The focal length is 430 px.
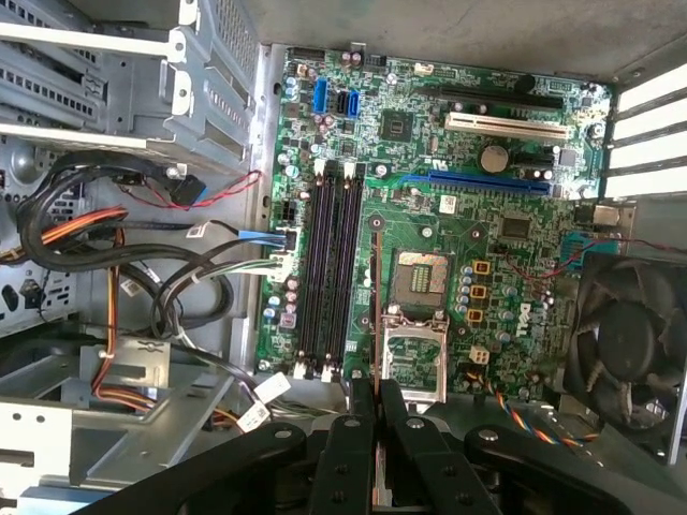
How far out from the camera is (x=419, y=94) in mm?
307

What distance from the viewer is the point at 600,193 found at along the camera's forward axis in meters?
0.32

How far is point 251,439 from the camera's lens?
0.10 m

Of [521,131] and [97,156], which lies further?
[521,131]

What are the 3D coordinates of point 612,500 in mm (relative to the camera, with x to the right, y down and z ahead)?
(51, 46, 80)

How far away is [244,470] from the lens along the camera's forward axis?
0.09 meters

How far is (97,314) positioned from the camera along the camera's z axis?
0.33 m

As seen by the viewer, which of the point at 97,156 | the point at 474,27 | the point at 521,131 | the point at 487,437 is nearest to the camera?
the point at 487,437

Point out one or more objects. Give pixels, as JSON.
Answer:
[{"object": "ram", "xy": [376, 300]}]

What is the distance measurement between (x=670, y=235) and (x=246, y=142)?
274 mm

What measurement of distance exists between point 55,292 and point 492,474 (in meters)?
0.32

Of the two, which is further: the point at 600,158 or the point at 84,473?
the point at 600,158

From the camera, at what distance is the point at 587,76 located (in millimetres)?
305

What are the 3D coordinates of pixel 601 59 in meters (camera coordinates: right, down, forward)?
(0.172, -0.135, 0.280)

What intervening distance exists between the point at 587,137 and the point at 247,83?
24.9 cm

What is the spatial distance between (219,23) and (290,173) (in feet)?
0.36

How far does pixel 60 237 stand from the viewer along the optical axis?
0.864ft

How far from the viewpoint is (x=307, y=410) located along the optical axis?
0.33m
